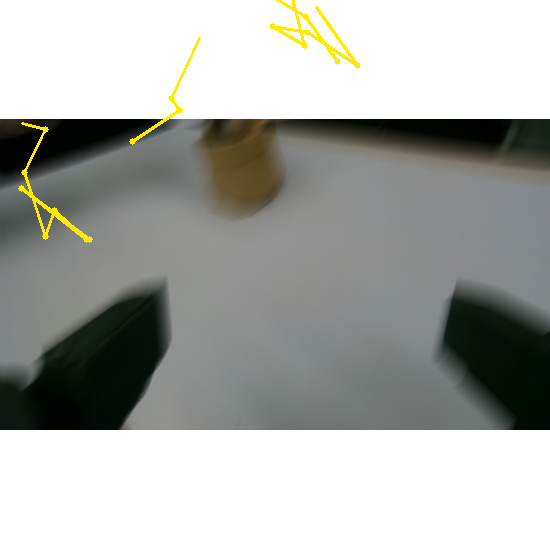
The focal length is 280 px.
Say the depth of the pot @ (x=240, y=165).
11.1 inches
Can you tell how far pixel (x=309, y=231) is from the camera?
10.7 inches
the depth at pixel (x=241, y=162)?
11.1 inches
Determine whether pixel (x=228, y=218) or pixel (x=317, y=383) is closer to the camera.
Pixel (x=317, y=383)
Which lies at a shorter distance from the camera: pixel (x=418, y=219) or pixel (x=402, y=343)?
Pixel (x=402, y=343)
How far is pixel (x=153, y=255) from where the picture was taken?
10.9 inches
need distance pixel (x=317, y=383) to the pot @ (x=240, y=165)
8.6 inches
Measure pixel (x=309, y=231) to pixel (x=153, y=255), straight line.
6.1 inches
